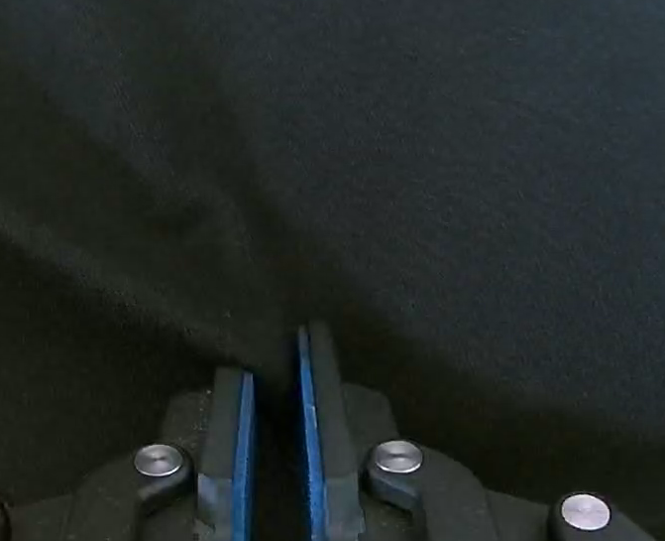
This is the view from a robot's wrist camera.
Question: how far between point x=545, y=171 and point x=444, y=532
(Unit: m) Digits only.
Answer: 0.080

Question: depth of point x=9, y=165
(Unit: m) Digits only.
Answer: 0.123

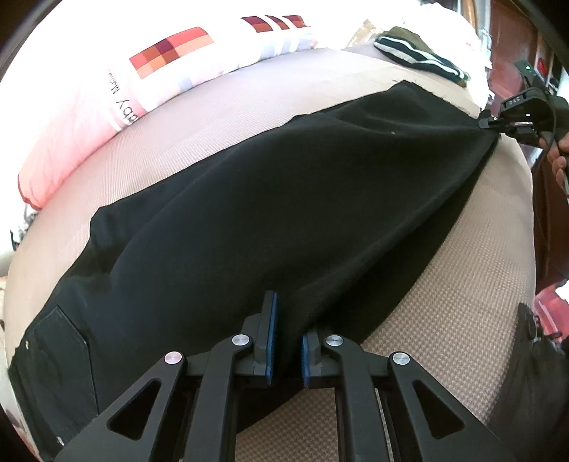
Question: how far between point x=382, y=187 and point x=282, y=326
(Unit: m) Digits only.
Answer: 0.120

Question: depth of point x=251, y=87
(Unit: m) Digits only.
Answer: 0.312

